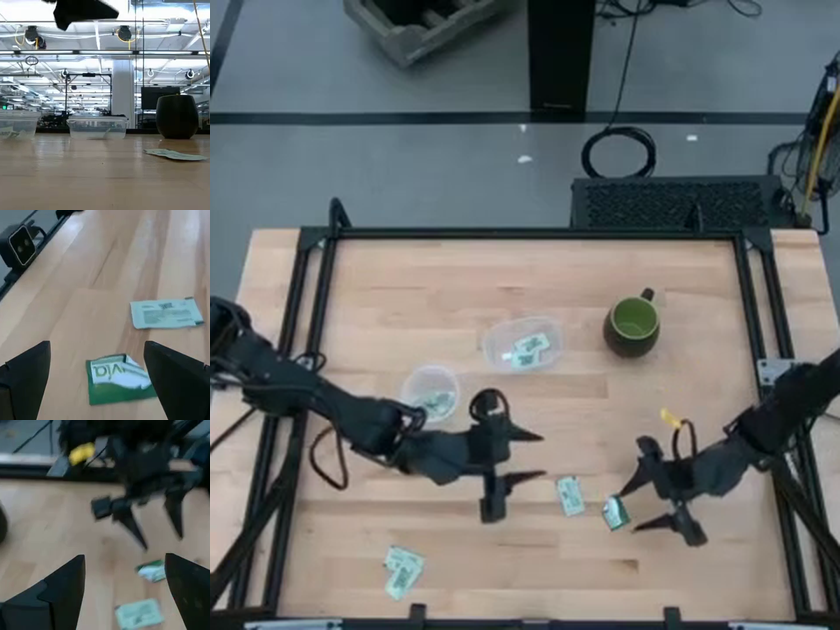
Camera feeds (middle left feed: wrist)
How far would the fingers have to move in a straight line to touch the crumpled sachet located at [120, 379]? Approximately 5.8 cm.
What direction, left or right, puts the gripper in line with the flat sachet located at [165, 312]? Right.
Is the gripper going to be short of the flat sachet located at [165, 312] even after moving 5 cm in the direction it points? Yes.
